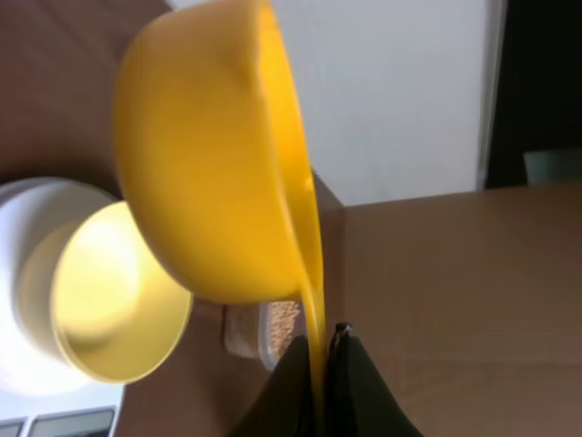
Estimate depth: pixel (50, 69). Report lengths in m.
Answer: 0.326
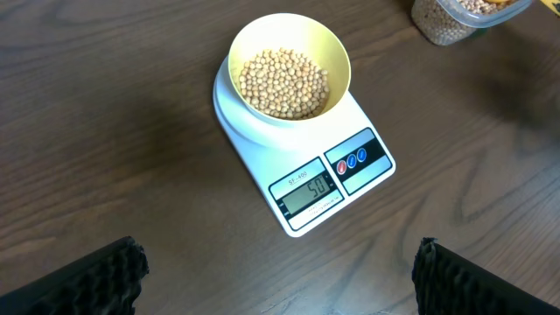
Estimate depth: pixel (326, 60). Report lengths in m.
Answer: 0.312
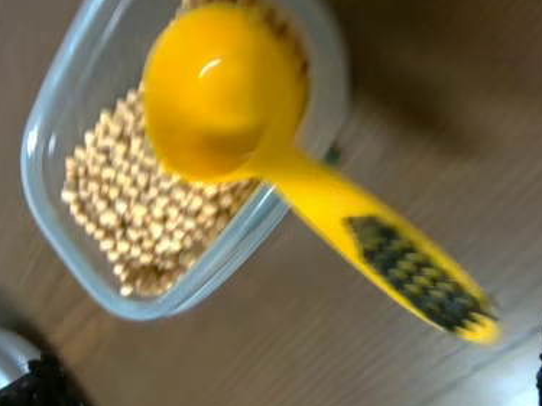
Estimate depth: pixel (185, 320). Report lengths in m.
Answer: 0.289
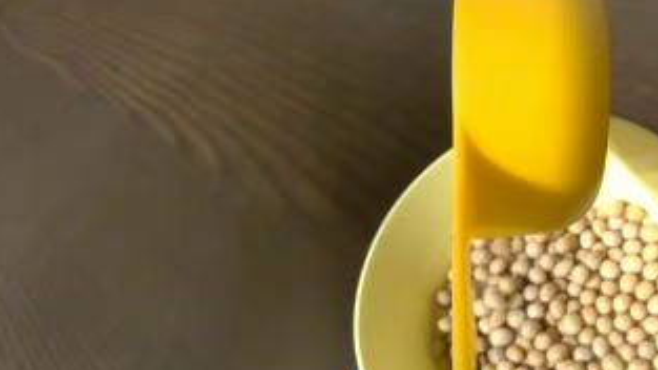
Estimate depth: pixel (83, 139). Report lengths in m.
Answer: 0.578
